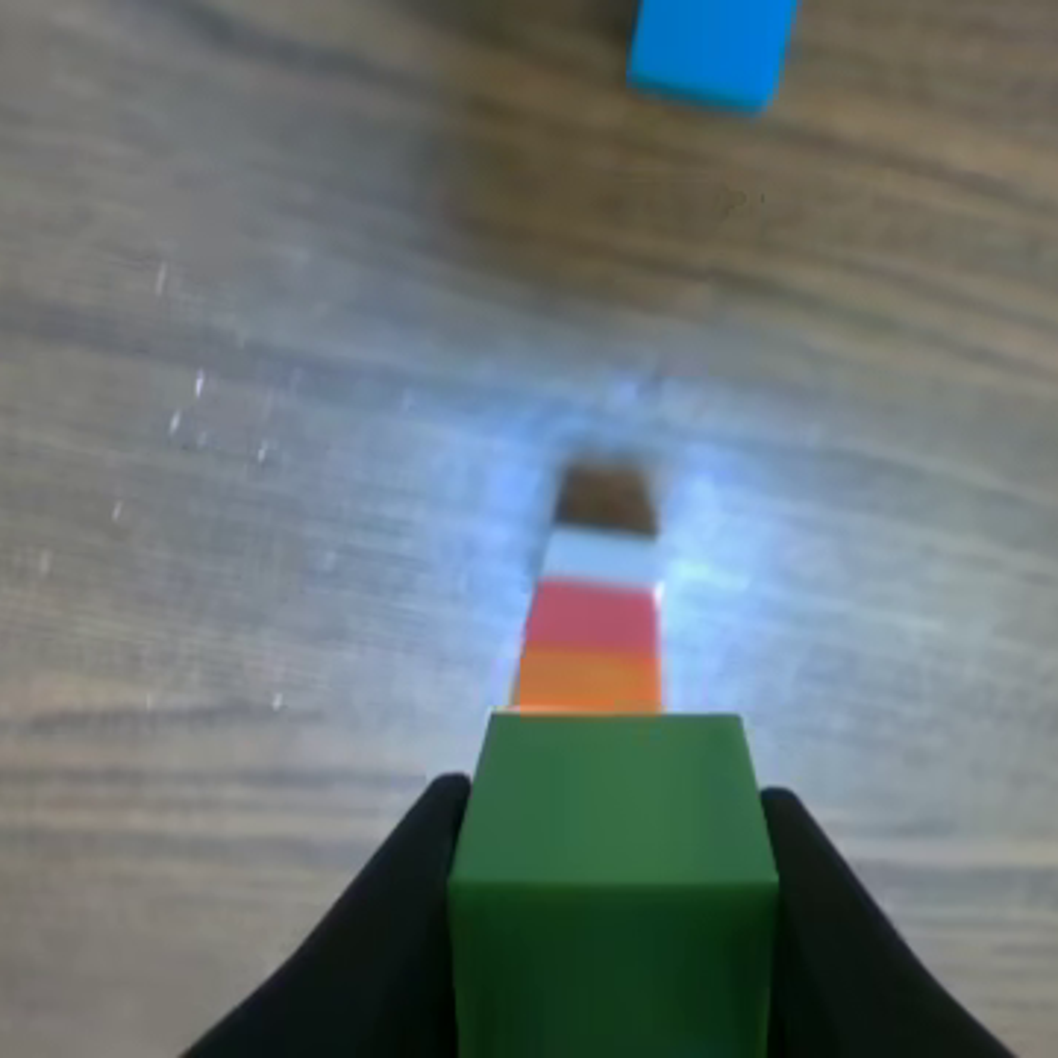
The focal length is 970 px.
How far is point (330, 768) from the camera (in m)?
0.247
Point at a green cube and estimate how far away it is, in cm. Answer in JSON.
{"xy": [609, 871], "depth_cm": 7.4}
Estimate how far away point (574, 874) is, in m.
0.074
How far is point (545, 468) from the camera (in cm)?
21.9
